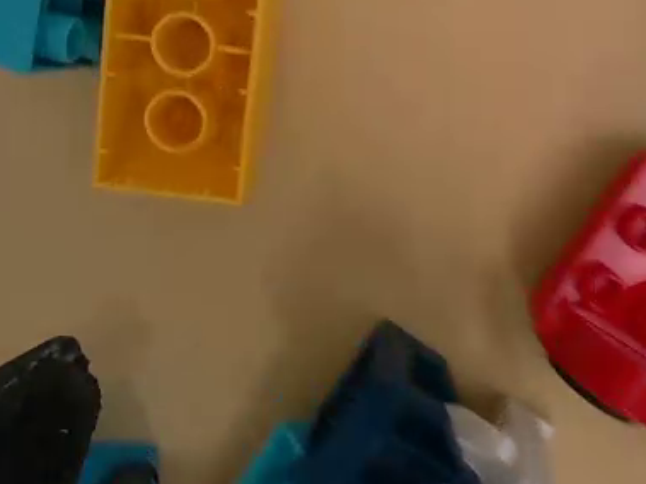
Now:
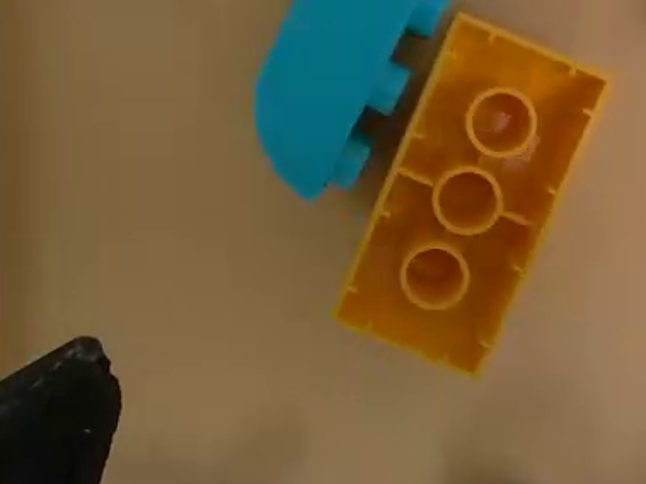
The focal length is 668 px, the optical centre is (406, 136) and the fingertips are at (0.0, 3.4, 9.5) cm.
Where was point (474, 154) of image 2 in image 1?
[176, 0]
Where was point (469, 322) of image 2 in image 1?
[220, 154]
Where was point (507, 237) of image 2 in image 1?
[230, 68]
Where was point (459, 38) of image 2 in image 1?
out of view
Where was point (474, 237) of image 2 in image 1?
[200, 76]
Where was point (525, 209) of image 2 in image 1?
[238, 38]
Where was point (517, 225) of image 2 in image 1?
[234, 55]
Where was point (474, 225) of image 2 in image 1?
[197, 65]
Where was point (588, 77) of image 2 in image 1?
out of view
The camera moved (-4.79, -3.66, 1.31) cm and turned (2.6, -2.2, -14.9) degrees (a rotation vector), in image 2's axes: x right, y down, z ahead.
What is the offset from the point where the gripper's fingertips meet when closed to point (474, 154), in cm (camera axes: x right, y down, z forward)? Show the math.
Same point in image 1: (176, 0)
Lens distortion: small
With the camera's turn undone = (176, 0) rotated by (-2.6, 2.2, 14.9) degrees = (244, -18)
Parallax in x = 244 - 474 = -230 px
Pixels from centre = 244 - 406 = -162 px
Depth = (focal length × move right - pixels from centre × move ahead) / parallax = (668 × (-4.79) - (-162) × 1.31) / (-230) = (-3199.72 - (-212.22)) / (-230) = -2987.5 / (-230) = 13.0 cm
Right of the camera = (x - centre x) × depth / focal length = (474 - 406) × 13.0 / 668 = 1.3 cm
Down from the camera = (y - centre y) × depth / focal length = (154 - 136) × 13.0 / 668 = 0.4 cm
Offset = (right, down, depth) - fingertips = (1.3, 0.4, 13.0) - (0.0, 3.4, 9.5) = (1.3, -3.0, 3.5) cm
Between the fingers? no
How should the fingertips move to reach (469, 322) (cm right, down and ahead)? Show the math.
Same point in image 1: (220, 154)
Lens distortion: small
With the camera's turn undone = (220, 154) rotated by (-2.6, 2.2, 14.9) degrees = (245, 139)
Parallax in x = 245 - 469 = -224 px
Pixels from centre = 245 - 406 = -161 px
Depth = (focal length × move right - pixels from centre × move ahead) / parallax = (668 × (-4.79) - (-161) × 1.31) / (-224) = (-3199.72 - (-210.91)) / (-224) = -2988.81 / (-224) = 13.3 cm
Right of the camera = (x - centre x) × depth / focal length = (469 - 406) × 13.3 / 668 = 1.3 cm
Down from the camera = (y - centre y) × depth / focal length = (322 - 136) × 13.3 / 668 = 3.7 cm
Offset = (right, down, depth) - fingertips = (1.3, 3.7, 13.3) - (0.0, 3.4, 9.5) = (1.3, 0.3, 3.8) cm
Between the fingers? no
